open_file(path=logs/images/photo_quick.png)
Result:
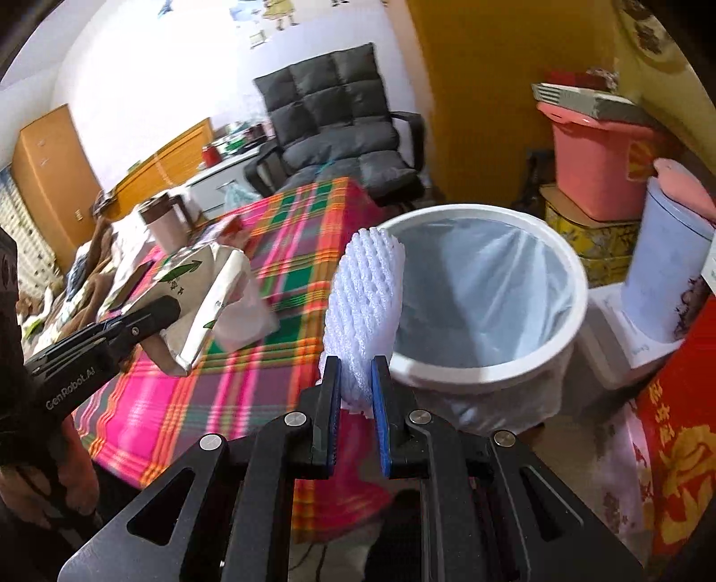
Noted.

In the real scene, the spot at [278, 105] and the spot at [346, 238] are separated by 72 centimetres, point to point.
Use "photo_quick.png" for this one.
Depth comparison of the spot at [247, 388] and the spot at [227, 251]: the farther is the spot at [247, 388].
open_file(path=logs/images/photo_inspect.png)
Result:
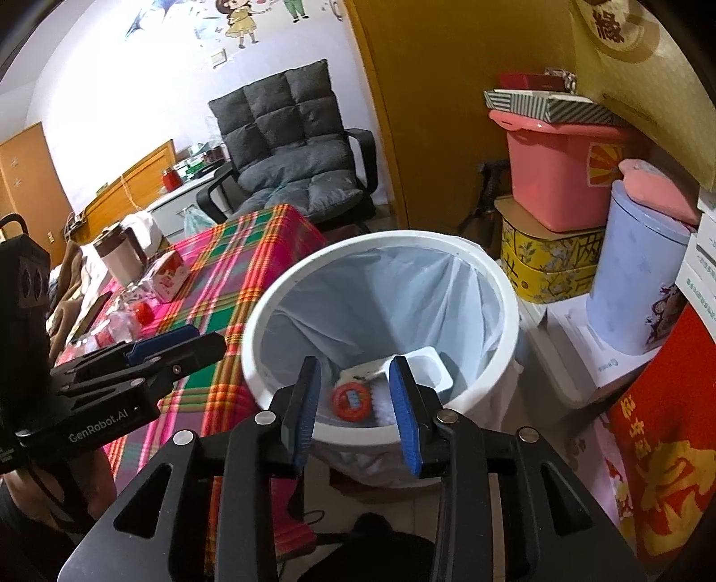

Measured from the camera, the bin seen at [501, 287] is 20 centimetres away.
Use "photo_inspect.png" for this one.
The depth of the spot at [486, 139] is 46 centimetres.
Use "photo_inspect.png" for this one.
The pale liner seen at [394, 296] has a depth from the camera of 33 centimetres.
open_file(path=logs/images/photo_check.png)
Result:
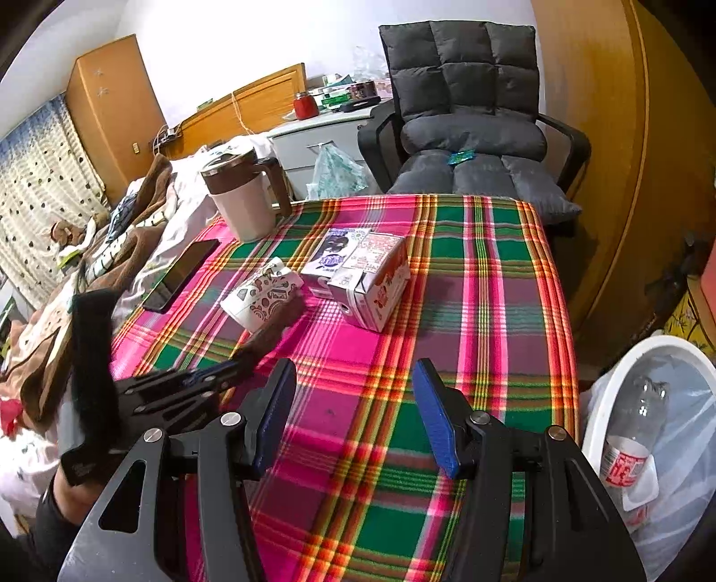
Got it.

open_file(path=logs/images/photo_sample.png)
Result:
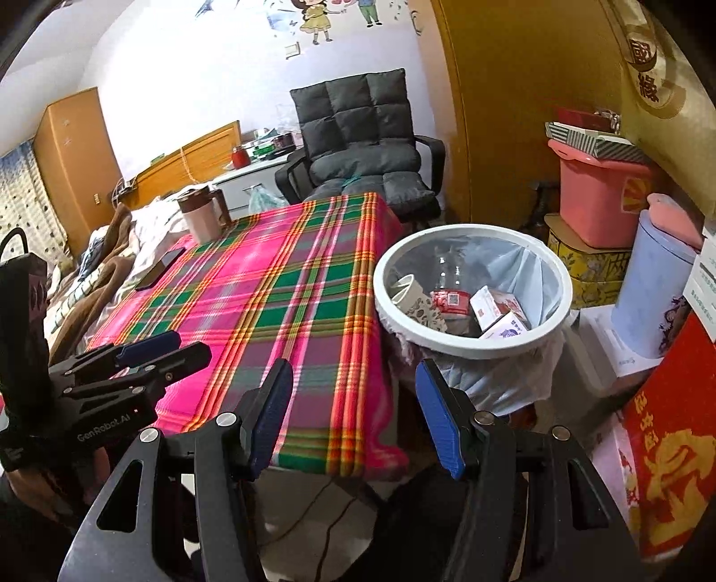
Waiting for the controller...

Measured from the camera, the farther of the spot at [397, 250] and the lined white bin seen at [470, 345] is the spot at [397, 250].
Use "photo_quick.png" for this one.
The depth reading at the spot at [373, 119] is 79 centimetres.
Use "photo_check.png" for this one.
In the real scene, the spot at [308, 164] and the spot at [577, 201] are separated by 85 centimetres, point to point.
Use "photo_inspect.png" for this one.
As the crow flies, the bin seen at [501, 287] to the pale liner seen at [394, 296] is 15 centimetres.
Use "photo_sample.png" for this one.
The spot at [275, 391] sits 9 centimetres from the camera.
